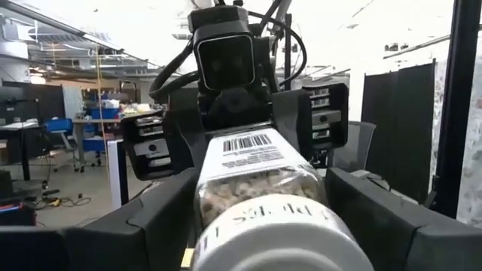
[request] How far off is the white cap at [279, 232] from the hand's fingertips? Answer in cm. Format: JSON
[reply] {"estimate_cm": 5.6}
